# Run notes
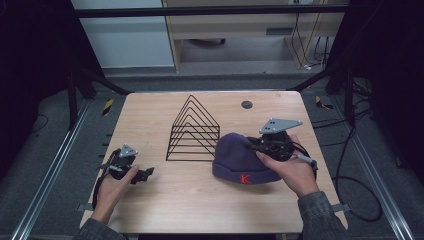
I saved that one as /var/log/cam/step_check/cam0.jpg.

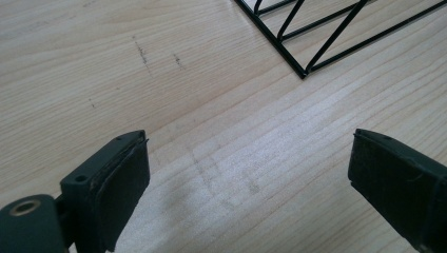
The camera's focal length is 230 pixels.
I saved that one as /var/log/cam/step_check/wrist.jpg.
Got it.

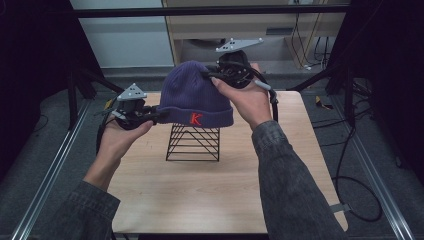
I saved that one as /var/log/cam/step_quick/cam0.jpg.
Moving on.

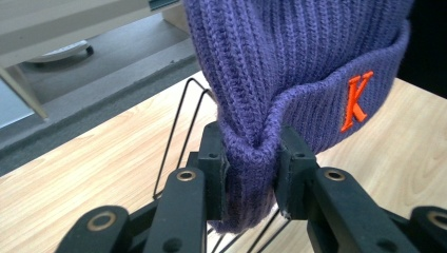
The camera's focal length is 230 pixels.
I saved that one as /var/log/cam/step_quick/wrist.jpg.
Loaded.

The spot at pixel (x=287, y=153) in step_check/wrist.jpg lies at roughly 13.5 cm from the camera.
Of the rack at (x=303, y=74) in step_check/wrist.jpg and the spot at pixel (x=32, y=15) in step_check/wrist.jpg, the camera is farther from the spot at pixel (x=32, y=15) in step_check/wrist.jpg.
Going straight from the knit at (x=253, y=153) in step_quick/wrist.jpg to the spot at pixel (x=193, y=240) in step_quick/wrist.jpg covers 4.1 cm.
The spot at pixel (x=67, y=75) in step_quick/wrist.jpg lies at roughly 148.7 cm from the camera.
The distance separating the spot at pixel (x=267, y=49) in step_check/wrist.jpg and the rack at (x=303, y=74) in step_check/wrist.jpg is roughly 3.3 cm.
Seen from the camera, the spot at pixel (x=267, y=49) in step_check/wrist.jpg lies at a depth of 16.6 cm.
